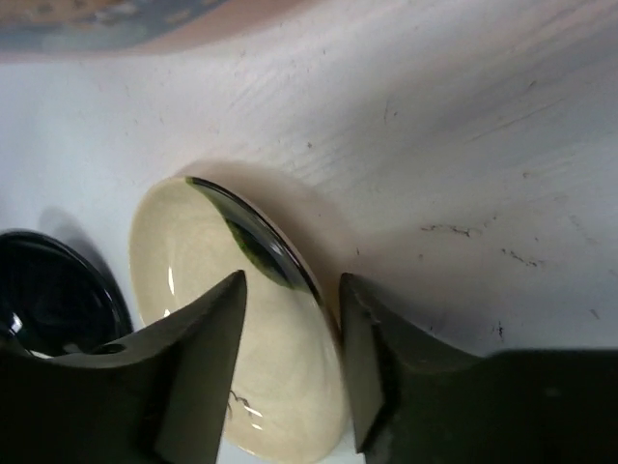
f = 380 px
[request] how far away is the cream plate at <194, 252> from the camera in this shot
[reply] Approximately 19.0 centimetres.
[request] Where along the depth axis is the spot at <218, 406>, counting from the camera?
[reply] I'd say 9.2 centimetres.
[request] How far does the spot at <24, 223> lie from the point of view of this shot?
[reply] Estimated at 36.6 centimetres.
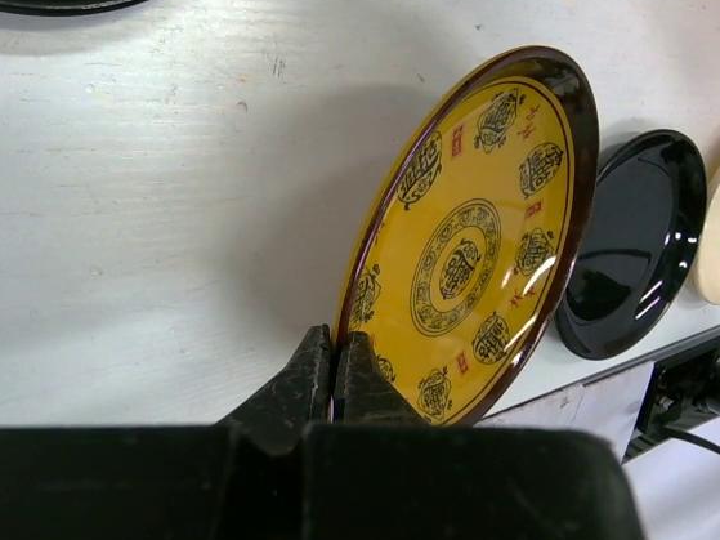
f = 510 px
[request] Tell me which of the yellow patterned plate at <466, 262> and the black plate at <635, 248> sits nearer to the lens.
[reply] The yellow patterned plate is closest.
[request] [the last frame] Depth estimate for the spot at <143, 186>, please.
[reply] Roughly 17.6 centimetres from the viewpoint.
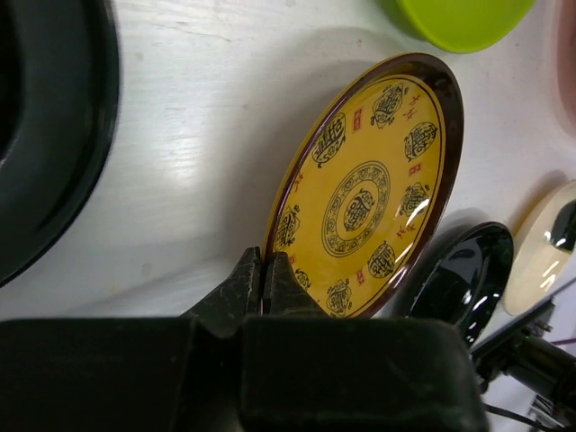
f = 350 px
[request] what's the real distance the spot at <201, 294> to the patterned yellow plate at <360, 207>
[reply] Looks like 9.5 centimetres.
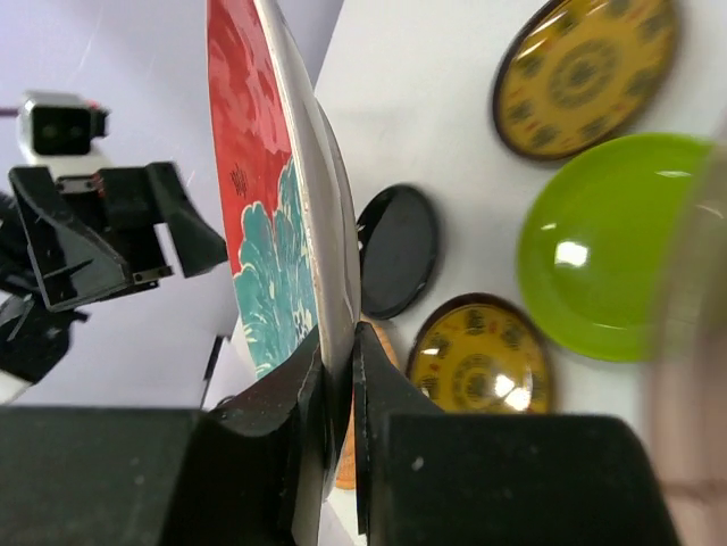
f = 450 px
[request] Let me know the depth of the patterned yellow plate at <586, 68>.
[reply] About 34.9 centimetres from the camera.
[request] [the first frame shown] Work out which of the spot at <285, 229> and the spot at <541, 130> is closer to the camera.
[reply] The spot at <541, 130> is nearer.
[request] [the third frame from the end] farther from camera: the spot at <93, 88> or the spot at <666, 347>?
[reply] The spot at <666, 347>, by depth.
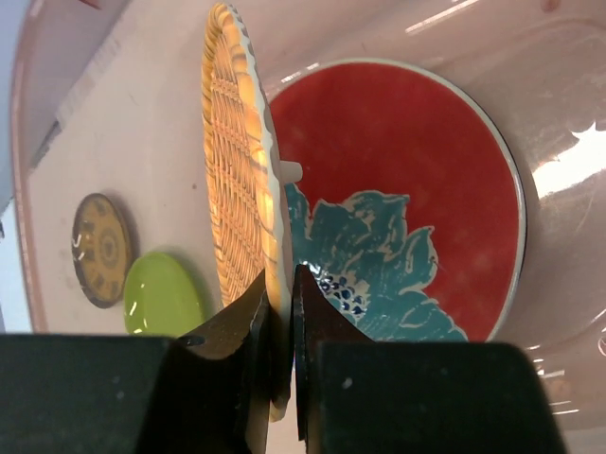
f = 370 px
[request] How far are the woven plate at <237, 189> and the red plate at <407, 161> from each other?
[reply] Approximately 10.2 centimetres.
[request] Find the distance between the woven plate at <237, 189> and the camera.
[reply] Estimated at 18.8 centimetres.
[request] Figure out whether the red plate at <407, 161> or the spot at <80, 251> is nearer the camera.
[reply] The red plate at <407, 161> is closest.
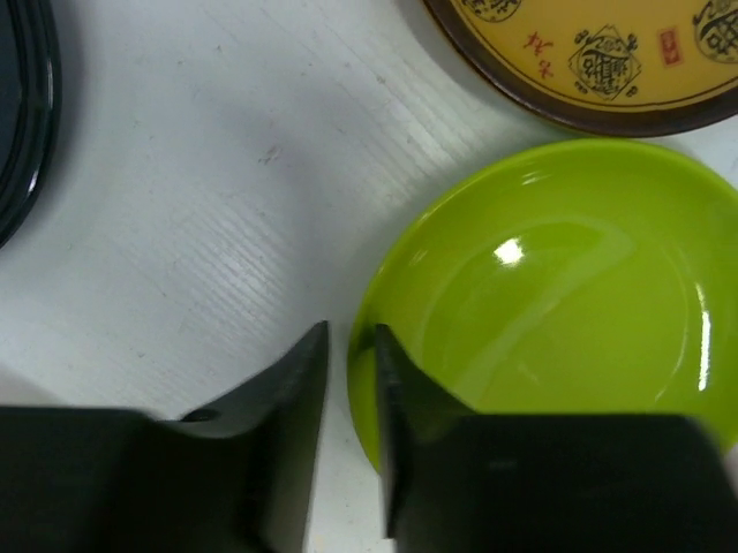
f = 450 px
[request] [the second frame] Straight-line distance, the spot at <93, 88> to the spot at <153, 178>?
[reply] approx 3.3 centimetres
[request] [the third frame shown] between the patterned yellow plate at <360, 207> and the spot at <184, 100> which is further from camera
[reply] Farther: the patterned yellow plate at <360, 207>
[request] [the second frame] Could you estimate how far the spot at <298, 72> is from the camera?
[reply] I'd estimate 19.2 centimetres.
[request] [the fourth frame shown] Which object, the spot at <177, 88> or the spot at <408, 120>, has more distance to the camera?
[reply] The spot at <177, 88> is the farther one.
